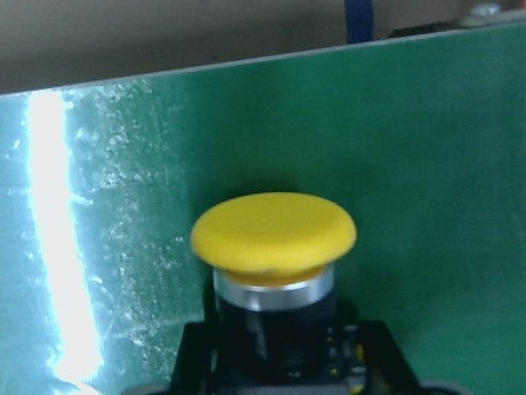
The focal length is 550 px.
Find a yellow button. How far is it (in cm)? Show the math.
Position in the image: (270, 238)
Edges: (191, 238), (354, 238)
Size in pixels = 354 - 191 = 163 px
True size ≈ 4.1 cm
Depth = focal length · true size / size in pixels = 550 · 4.1 / 163 = 13.8 cm
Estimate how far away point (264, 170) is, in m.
0.152
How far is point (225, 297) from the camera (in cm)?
13.8
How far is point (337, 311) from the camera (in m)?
0.158
